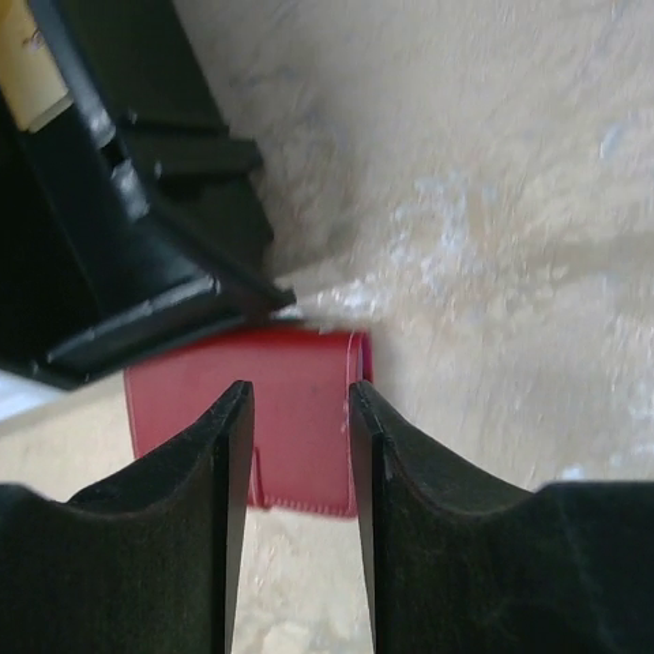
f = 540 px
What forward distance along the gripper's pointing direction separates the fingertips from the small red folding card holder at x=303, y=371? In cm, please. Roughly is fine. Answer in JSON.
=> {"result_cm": 3}
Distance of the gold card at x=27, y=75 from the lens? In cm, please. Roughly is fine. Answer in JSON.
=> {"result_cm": 22}
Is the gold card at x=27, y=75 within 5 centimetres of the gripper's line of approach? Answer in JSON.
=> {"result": false}
